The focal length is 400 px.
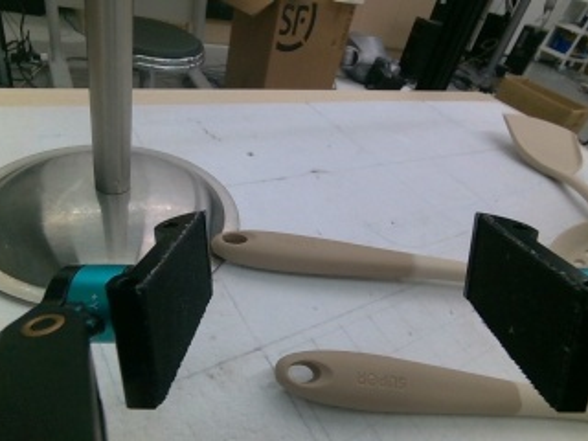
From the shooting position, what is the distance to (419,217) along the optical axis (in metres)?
0.320

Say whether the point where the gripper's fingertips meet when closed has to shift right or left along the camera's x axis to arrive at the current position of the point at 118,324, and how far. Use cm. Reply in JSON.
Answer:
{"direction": "left", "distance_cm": 4.3}

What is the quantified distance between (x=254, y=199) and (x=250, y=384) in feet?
0.461

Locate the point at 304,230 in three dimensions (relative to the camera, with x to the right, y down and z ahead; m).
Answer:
(0.007, 0.007, 0.271)

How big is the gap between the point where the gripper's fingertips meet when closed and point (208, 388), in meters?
0.100

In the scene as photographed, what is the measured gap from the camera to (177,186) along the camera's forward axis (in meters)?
0.266

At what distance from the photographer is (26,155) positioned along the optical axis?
10.39 inches

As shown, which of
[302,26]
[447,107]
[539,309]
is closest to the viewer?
[539,309]

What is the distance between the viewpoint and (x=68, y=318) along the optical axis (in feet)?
0.221

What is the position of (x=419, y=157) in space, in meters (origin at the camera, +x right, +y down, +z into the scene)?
(0.130, -0.066, 0.410)

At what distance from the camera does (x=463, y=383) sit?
18.6 centimetres

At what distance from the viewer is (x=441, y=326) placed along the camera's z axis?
23.2 cm

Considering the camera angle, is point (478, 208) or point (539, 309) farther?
point (478, 208)

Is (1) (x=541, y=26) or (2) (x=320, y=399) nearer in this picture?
(2) (x=320, y=399)

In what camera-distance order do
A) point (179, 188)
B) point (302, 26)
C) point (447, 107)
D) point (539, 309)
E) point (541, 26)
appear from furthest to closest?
1. point (541, 26)
2. point (302, 26)
3. point (447, 107)
4. point (179, 188)
5. point (539, 309)

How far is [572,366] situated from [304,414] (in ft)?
0.415

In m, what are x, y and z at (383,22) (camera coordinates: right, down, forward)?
(0.632, -1.399, 2.800)

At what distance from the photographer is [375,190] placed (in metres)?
0.335

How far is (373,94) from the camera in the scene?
527 millimetres

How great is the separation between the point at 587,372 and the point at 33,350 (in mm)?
91

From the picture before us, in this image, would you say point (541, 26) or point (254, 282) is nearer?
point (254, 282)

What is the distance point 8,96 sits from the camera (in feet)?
1.035

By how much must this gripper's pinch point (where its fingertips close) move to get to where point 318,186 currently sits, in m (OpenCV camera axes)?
(0.008, -0.035, 0.206)

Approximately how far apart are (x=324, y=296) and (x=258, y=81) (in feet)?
5.528

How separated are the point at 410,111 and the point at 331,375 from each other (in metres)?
0.422

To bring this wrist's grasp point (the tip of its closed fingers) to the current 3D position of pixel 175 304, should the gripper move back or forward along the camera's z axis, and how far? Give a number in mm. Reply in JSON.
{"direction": "back", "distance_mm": 31}

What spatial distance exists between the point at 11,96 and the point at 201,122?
146 millimetres
